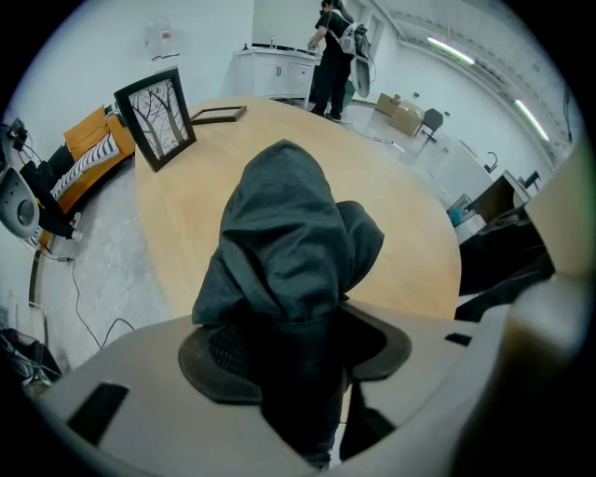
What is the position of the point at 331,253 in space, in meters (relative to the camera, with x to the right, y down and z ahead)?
(0.023, 0.012, 0.088)

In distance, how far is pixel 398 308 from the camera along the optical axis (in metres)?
0.12

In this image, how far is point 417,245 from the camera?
16.4 cm

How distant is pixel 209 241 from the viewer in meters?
0.13

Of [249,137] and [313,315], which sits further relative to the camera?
[249,137]

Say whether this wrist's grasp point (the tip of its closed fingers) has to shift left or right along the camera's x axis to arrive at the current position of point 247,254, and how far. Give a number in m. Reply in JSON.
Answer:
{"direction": "left", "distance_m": 0.039}

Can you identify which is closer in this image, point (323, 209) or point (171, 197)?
point (323, 209)

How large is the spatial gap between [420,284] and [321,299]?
6.04 inches

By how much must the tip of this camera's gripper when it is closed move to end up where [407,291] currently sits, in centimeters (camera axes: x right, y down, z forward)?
(12.1, 1.2, 2.2)

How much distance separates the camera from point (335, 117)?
149.8 centimetres

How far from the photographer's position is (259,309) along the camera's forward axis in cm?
7.4

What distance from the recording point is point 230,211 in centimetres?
9.6

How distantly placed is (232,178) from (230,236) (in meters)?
0.13

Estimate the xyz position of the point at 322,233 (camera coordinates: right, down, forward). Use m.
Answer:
(0.016, -0.001, 0.087)

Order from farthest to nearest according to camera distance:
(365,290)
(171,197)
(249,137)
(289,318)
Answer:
1. (249,137)
2. (171,197)
3. (365,290)
4. (289,318)

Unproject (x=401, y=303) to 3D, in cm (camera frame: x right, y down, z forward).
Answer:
(11.6, 7.5, 12.5)

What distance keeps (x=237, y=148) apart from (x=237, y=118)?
0.17 metres

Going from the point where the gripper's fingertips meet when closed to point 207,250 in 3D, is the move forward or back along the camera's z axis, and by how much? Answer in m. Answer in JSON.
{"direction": "forward", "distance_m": 0.019}

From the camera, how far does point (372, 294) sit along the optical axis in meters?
0.13

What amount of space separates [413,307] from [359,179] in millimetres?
199

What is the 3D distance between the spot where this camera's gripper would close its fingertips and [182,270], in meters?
0.12

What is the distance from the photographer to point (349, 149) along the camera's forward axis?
0.843 ft

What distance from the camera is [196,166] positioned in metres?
0.19

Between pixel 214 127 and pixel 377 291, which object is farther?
pixel 214 127

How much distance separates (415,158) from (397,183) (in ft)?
6.97

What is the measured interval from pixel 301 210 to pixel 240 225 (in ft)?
0.13

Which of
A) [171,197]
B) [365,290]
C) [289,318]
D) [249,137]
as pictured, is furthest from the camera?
[249,137]
